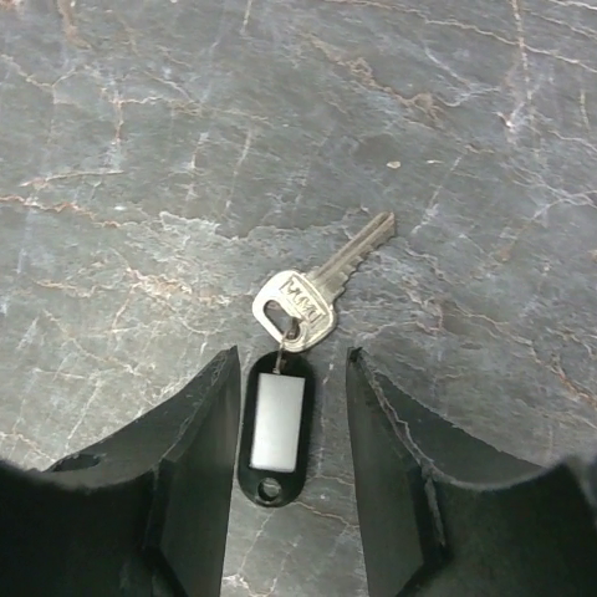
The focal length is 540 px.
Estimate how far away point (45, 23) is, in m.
0.186
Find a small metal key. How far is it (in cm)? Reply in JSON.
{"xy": [306, 292], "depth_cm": 17.0}
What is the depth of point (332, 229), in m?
0.171
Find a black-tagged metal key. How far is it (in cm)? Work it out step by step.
Position in the image: (280, 384)
Opposite edges: (266, 506), (286, 352)
Size in the image = sqrt((286 - 266)**2 + (506 - 352)**2) = 155 px
True size ~ 4.8 cm
Depth = focal length * true size / size in the image = 540 * 4.8 / 155 = 16.7 cm
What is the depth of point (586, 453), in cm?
16.0
